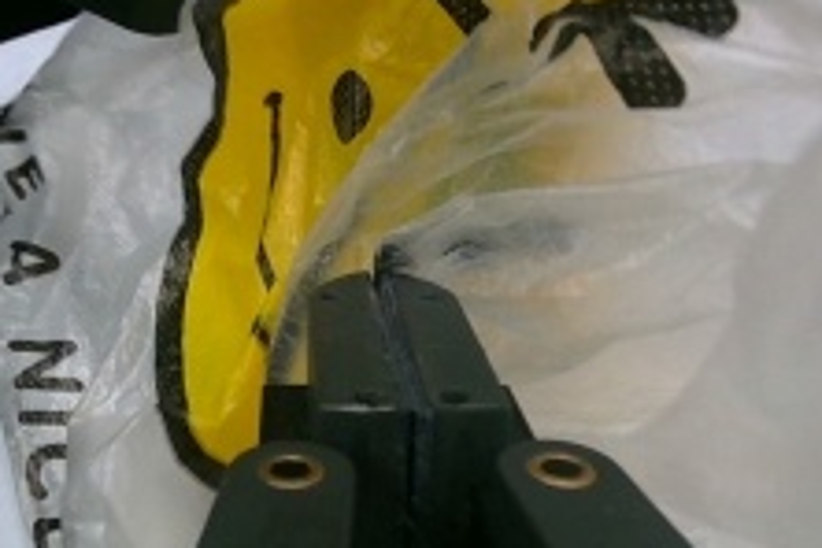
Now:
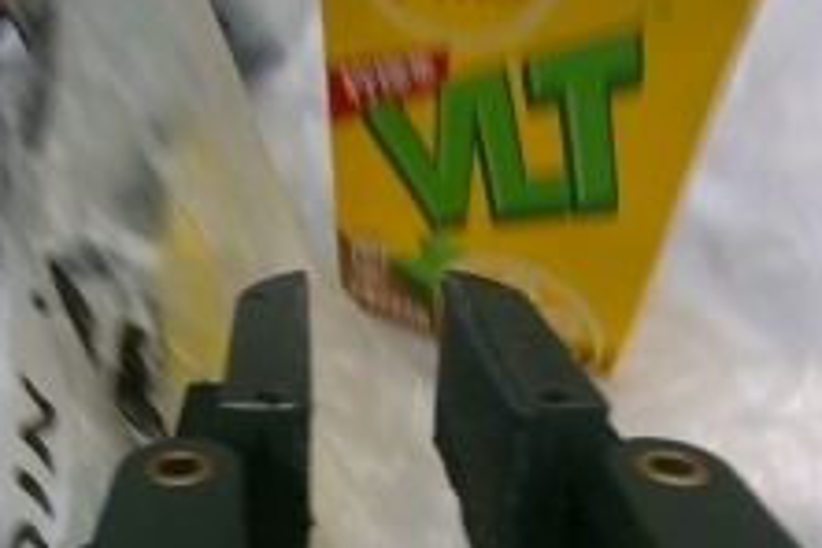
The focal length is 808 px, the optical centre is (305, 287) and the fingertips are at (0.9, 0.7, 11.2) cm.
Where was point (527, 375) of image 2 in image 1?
[434, 376]
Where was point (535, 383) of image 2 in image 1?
[440, 383]
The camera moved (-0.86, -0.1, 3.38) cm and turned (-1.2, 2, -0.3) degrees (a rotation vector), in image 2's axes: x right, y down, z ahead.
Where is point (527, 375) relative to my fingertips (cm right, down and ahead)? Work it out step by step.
Match in image 1: (434, 376)
Lens distortion: small
With the camera's turn undone = (434, 376) rotated by (1.2, -2, 0.3) degrees = (405, 359)
Disparity in x = 405 − 527 = -122 px
Pixels from centre = 405 − 305 = 100 px
Depth = (focal length × move right − pixels from centre × move ahead) / disparity = (808 × (-0.86) − 100 × 3.38) / (-122) = (-694.88 − 338) / (-122) = -1032.88 / (-122) = 8.5 cm
Right of the camera = (x − centre x) × depth / focal length = (527 − 305) × 8.5 / 808 = 2.3 cm
Down from the camera = (y − centre y) × depth / focal length = (375 − 287) × 8.5 / 808 = 0.9 cm
Offset = (right, down, depth) − fingertips = (2.3, 0.9, 8.5) − (0.9, 0.7, 11.2) = (1.4, 0.2, -2.7) cm
Between the fingers? maybe
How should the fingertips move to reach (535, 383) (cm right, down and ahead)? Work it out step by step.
Match in image 1: (440, 383)
Lens distortion: small
With the camera's turn undone = (440, 383) rotated by (1.2, -2, 0.3) degrees = (410, 366)
Disparity in x = 410 − 535 = -125 px
Pixels from centre = 410 − 305 = 105 px
Depth = (focal length × move right − pixels from centre × move ahead) / disparity = (808 × (-0.86) − 105 × 3.38) / (-125) = (-694.88 − 354.9) / (-125) = -1049.78 / (-125) = 8.4 cm
Right of the camera = (x − centre x) × depth / focal length = (535 − 305) × 8.4 / 808 = 2.4 cm
Down from the camera = (y − centre y) × depth / focal length = (383 − 287) × 8.4 / 808 = 1.0 cm
Offset = (right, down, depth) − fingertips = (2.4, 1.0, 8.4) − (0.9, 0.7, 11.2) = (1.5, 0.3, -2.8) cm
Between the fingers? maybe
